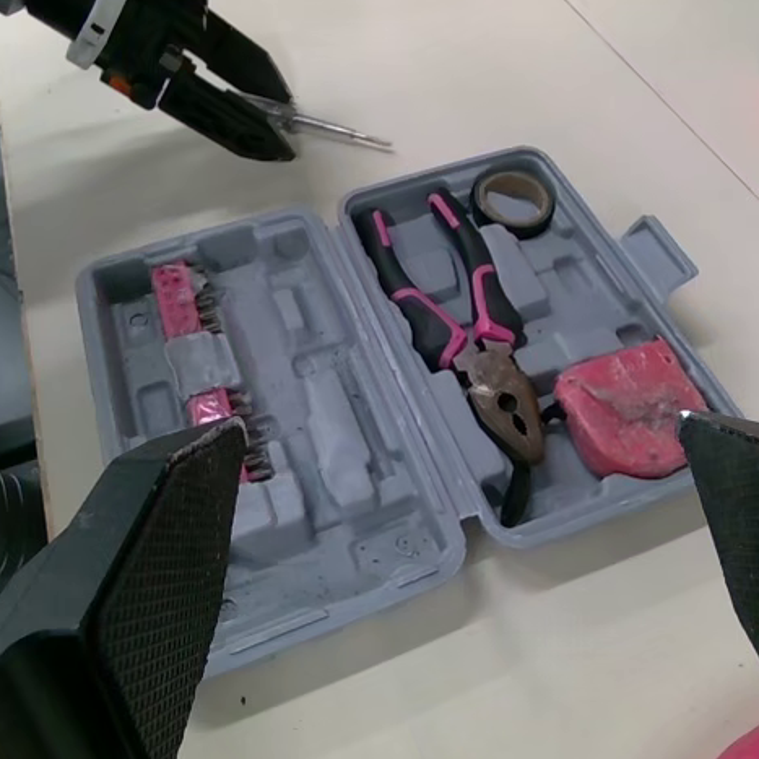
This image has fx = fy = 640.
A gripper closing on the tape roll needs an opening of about 4.3 centimetres.
